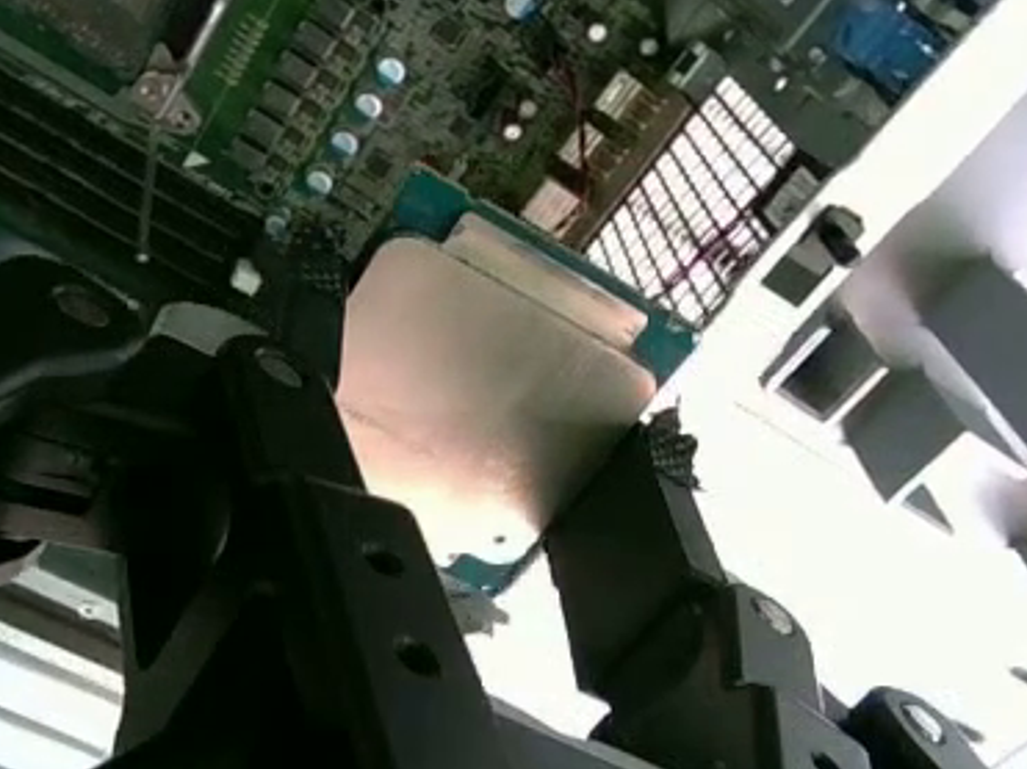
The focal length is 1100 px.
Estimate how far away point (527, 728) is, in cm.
8.7
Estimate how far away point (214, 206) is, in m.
0.351
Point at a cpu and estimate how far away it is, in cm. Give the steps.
Location: (477, 369)
Endpoints: (347, 298), (603, 464)
Size in pixels = sqrt((603 - 347)**2 + (464 - 298)**2) = 305 px
True size ~ 4.2 cm
Depth = focal length * true size / size in pixels = 1100 * 4.2 / 305 = 15.1 cm
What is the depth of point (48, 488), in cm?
10.2
